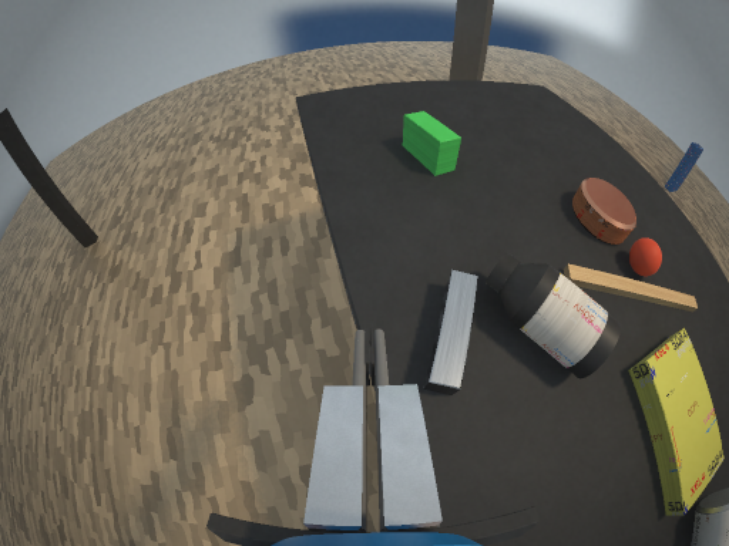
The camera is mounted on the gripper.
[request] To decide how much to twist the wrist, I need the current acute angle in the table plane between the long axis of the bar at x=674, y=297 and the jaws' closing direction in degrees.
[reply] Roughly 14 deg.
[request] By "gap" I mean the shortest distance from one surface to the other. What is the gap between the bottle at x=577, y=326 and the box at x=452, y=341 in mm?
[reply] Roughly 6 millimeters.
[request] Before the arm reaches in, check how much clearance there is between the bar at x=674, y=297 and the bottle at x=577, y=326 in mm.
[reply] Roughly 36 millimeters.
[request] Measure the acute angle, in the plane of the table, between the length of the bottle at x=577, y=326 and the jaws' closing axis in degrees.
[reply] Roughly 46 deg.
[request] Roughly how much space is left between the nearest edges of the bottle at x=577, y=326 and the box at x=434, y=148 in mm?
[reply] Roughly 138 millimeters.
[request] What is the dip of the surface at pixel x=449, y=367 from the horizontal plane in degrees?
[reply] Roughly 0 deg.
